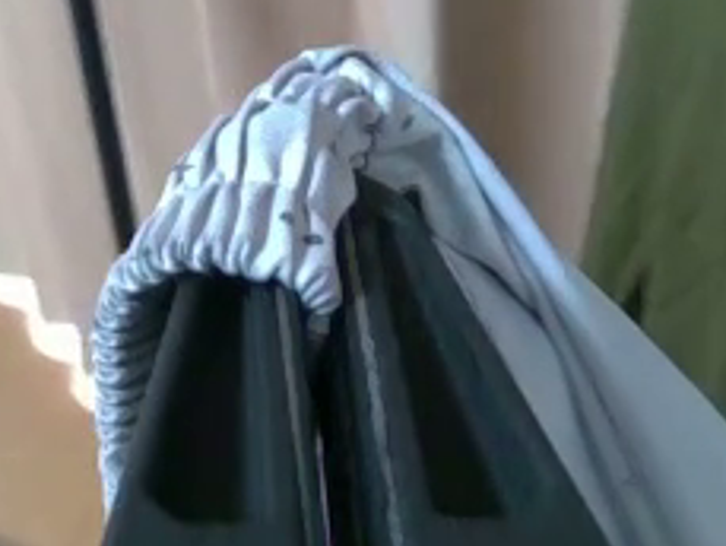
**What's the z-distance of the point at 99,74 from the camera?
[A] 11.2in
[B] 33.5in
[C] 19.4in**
B

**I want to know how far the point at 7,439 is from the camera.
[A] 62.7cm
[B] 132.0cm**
B

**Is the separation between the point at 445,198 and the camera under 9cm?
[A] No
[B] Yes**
A

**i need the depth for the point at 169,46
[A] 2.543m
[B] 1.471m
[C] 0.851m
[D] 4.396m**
C

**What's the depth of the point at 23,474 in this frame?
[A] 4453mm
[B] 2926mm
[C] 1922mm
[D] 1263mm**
D

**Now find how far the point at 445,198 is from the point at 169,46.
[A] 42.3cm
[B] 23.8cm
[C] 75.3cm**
C

